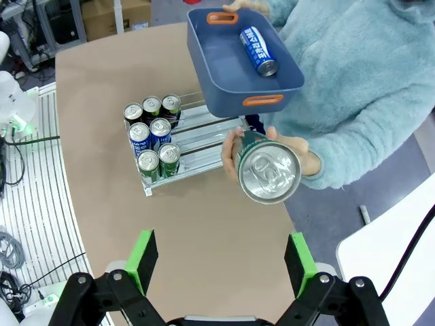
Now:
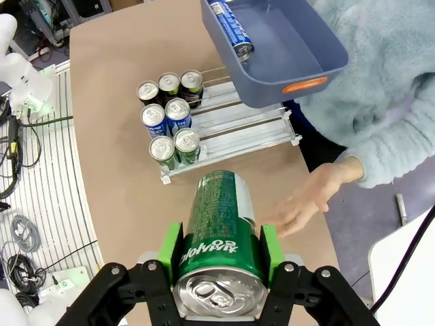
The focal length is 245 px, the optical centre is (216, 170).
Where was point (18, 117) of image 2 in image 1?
[2, 136]
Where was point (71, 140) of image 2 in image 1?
[54, 159]
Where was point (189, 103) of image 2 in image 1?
[170, 123]
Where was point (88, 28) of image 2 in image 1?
[72, 54]
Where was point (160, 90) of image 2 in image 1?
[144, 111]
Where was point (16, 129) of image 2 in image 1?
[0, 147]
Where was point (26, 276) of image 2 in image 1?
[11, 292]
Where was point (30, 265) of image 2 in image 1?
[14, 281]
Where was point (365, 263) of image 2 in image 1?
[336, 273]
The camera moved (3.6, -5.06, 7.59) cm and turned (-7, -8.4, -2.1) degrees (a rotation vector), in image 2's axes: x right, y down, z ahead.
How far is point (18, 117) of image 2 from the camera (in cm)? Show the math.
Same point in image 1: (2, 136)
Lens distortion: too large to triangulate
Depth by eye ≈ 69.8 cm
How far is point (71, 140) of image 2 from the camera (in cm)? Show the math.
Same point in image 1: (54, 159)
Lens distortion: too large to triangulate
Depth by eye ≈ 74.9 cm
